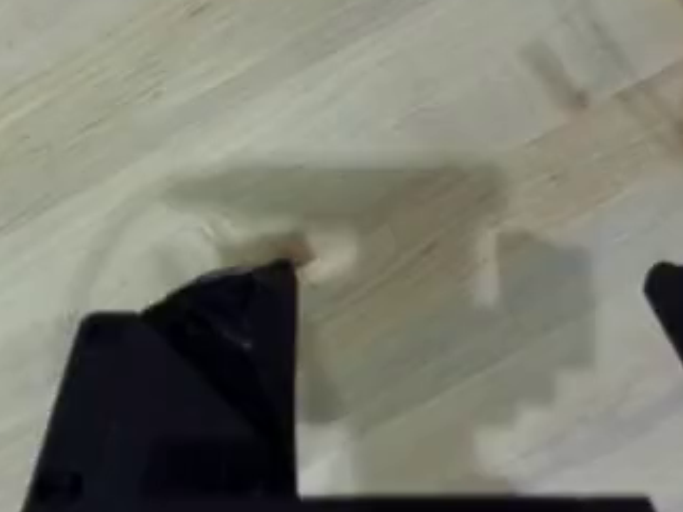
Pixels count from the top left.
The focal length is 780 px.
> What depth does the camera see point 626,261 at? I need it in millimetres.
approx. 415 mm
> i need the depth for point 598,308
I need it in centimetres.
approx. 41.4 cm
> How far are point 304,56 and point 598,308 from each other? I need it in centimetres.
approx. 20.3 cm
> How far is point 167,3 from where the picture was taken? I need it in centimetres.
approx. 40.6 cm
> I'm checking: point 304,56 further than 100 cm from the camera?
no
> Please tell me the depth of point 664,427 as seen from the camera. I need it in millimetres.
approx. 415 mm
